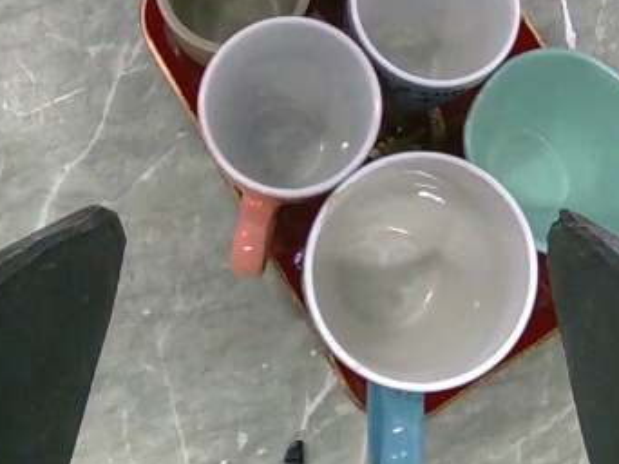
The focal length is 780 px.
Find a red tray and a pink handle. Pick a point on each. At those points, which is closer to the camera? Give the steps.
Red tray: at (429, 133), depth ~ 38.7 cm
Pink handle: at (259, 207), depth ~ 30.0 cm
Depths: 30.0 < 38.7
Answer: pink handle
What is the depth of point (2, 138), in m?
0.37
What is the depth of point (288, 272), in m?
0.36
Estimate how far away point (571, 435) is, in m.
0.37
